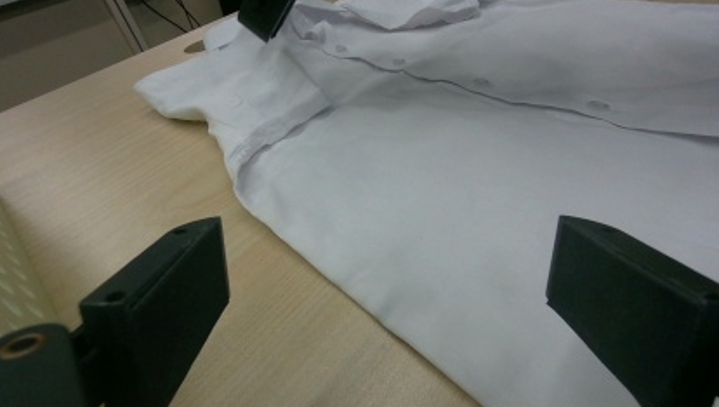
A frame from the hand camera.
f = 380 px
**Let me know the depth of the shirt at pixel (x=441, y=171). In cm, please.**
The depth is 19.6 cm.

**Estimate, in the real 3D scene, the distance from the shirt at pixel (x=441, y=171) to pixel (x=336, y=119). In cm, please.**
Around 9.2 cm, point to point.

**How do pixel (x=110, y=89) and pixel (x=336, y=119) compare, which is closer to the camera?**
Should be pixel (x=336, y=119).

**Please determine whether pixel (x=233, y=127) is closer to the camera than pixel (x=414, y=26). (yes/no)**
yes

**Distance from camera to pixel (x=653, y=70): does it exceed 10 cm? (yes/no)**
yes

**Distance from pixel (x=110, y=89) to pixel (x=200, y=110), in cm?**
Close to 18.6 cm.

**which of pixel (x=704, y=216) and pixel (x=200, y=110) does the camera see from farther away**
Pixel (x=200, y=110) is further away.

